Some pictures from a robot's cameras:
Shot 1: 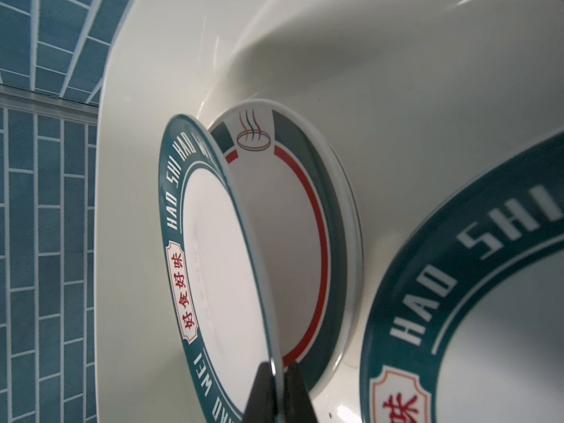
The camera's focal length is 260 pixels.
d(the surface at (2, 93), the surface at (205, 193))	57.3 cm
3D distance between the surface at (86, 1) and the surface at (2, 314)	57.2 cm
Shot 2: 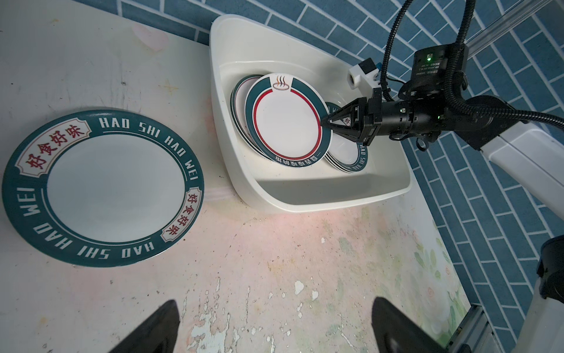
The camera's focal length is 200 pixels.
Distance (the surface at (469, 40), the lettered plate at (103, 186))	96.9 cm
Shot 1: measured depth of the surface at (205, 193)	15.0 cm
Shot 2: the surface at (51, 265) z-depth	19.6 cm
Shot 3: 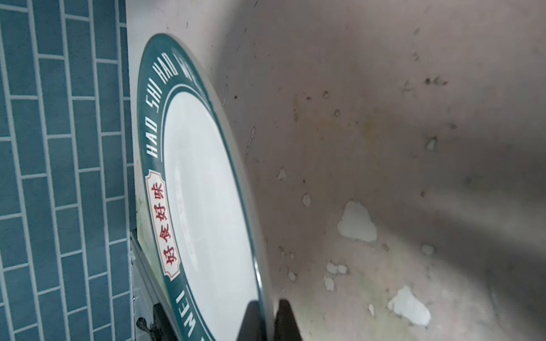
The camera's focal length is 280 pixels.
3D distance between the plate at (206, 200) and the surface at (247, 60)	9.0 cm
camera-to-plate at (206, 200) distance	15.5 cm
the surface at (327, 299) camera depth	15.3 cm
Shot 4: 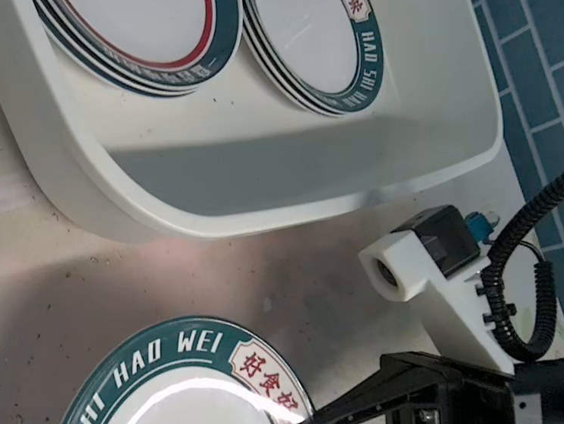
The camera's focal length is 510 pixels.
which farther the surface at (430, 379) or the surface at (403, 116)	the surface at (403, 116)
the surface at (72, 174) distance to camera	22.9 cm
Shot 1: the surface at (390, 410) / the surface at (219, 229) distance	11.4 cm
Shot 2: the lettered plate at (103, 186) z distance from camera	23.5 cm
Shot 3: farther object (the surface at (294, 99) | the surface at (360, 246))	the surface at (294, 99)
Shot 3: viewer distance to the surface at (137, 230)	55.1 cm
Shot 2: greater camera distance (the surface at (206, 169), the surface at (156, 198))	the surface at (206, 169)
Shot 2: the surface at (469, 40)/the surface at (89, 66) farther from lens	the surface at (469, 40)
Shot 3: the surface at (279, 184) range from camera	17.5 cm
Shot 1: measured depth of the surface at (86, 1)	24.0 cm
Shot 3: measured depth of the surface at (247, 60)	18.4 cm
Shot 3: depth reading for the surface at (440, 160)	10.0 cm
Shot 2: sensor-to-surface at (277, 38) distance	37.9 cm
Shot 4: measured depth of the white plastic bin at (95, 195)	22.9 cm
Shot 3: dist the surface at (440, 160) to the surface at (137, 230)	56.4 cm
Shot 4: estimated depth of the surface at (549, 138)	87.8 cm
